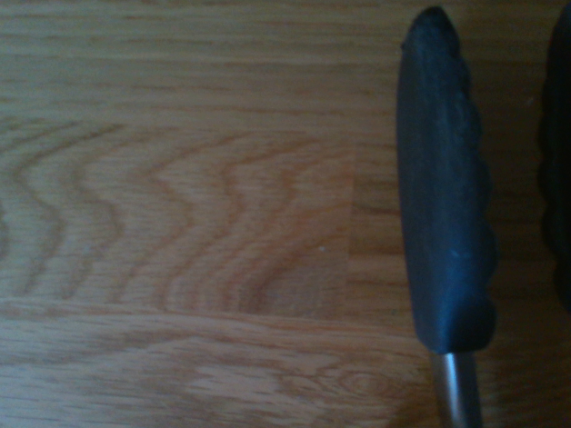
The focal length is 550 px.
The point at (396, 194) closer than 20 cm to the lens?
yes
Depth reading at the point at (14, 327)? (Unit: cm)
15.7 cm
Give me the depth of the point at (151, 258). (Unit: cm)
15.6 cm
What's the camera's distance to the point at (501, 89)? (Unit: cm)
15.5 cm
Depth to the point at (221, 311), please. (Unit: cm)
15.5 cm
